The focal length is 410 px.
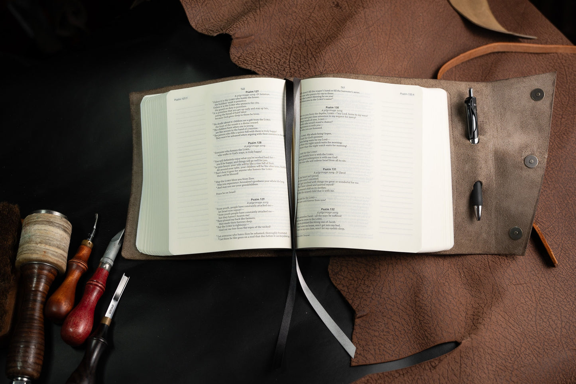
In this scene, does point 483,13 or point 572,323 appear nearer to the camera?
point 572,323

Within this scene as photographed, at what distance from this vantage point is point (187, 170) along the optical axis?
2.13 feet

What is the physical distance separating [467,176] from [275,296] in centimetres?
36

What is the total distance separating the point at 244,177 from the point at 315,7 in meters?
0.39

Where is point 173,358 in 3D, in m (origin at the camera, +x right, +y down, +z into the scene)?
(-0.17, 0.25, 0.61)

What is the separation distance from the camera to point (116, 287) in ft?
2.14

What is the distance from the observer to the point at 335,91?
640 mm

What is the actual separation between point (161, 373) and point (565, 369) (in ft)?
1.95

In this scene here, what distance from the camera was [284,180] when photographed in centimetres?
63

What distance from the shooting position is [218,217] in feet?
2.05

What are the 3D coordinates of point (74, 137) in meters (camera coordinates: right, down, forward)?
(-0.40, -0.10, 0.76)

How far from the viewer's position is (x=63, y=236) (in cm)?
64

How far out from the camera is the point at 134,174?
0.69m

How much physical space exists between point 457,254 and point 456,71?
35 centimetres

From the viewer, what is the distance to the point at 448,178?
652mm

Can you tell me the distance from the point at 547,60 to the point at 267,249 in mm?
643

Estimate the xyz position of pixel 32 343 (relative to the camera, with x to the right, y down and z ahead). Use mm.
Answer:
(-357, 211, 570)

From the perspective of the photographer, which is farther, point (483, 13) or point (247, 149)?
point (483, 13)

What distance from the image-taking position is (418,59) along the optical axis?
773 millimetres

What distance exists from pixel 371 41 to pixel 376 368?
0.58 metres
